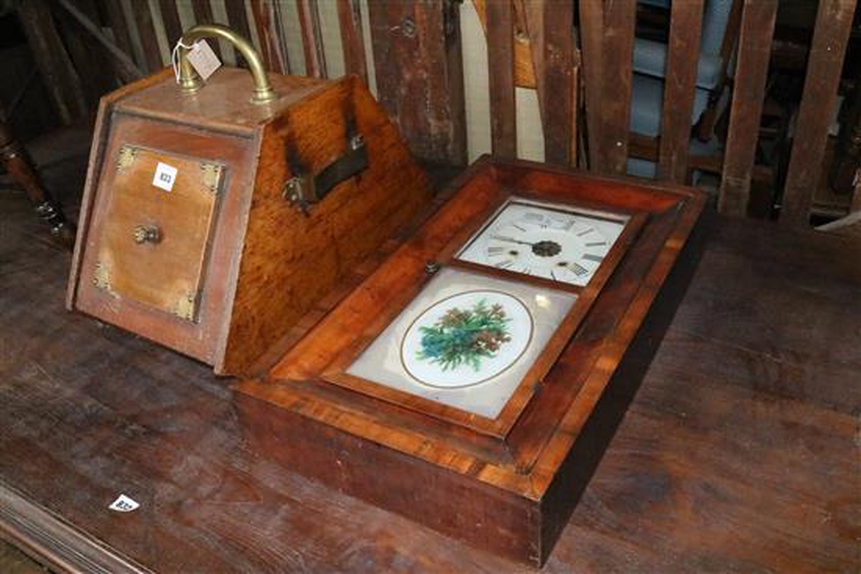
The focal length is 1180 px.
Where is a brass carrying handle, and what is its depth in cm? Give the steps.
Position in the image: (238, 44)
Endpoints: (180, 41), (274, 91)
Size in pixels = √((274 - 180)² + (91 - 41)²) = 106 px
True size ≈ 13.2 cm
Distance = focal length × true size / size in pixels = 1180 × 13.2 / 106 = 146.9 cm
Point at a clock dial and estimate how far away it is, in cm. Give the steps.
Position in the image: (545, 241)
Endpoints: (467, 244), (617, 238)
Size in pixels = √((617 - 467)² + (244 - 238)²) = 150 px
True size ≈ 19.3 cm
Distance = focal length × true size / size in pixels = 1180 × 19.3 / 150 = 151.8 cm
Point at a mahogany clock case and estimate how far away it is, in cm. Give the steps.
Position in the image: (450, 437)
Endpoints: (334, 487), (678, 186)
Size in pixels = √((678 - 334)² + (487 - 186)²) = 457 px
True size ≈ 49.8 cm
Distance = focal length × true size / size in pixels = 1180 × 49.8 / 457 = 128.6 cm
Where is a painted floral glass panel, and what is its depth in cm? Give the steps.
Position in the image: (465, 340)
Endpoints: (348, 373), (573, 302)
Size in pixels = √((573 - 348)² + (373 - 302)²) = 236 px
True size ≈ 27.1 cm
Distance = focal length × true size / size in pixels = 1180 × 27.1 / 236 = 135.5 cm
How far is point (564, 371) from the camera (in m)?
1.282
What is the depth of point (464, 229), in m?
1.555
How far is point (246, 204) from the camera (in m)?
1.396
